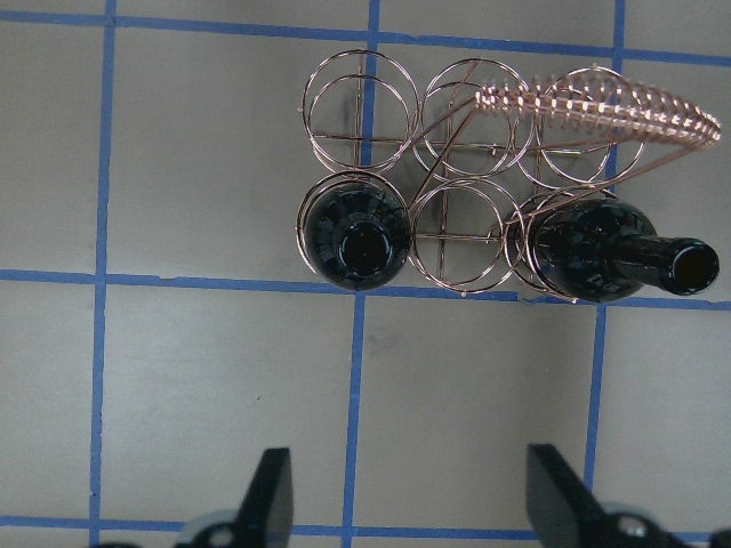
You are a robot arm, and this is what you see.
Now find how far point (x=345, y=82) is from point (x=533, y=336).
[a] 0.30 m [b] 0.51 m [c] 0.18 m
a
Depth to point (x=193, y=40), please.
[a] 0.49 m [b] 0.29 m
a
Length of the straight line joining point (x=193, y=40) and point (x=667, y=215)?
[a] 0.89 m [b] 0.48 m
b
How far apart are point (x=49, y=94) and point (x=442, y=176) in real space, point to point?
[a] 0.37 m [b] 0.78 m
a
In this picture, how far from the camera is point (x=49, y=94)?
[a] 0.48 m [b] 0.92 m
a
